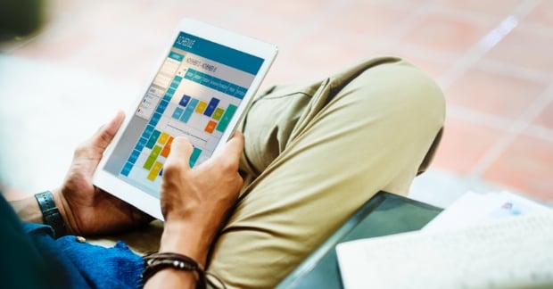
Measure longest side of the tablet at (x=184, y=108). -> 21.5 centimetres
